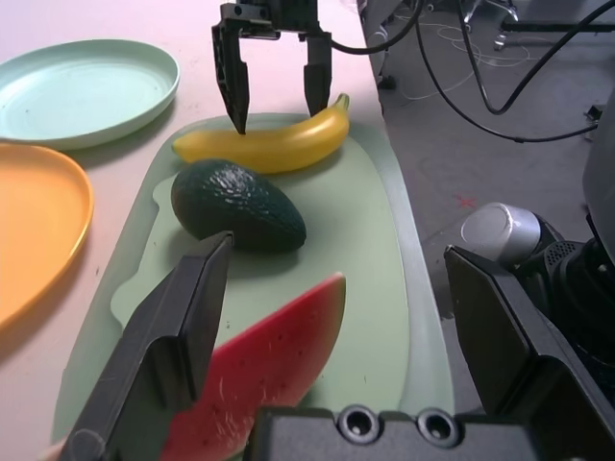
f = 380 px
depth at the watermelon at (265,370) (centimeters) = 16.1
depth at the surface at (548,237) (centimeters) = 43.9
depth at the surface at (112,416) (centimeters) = 6.3
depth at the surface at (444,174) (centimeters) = 143.0
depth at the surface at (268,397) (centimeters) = 16.5
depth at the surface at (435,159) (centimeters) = 148.7
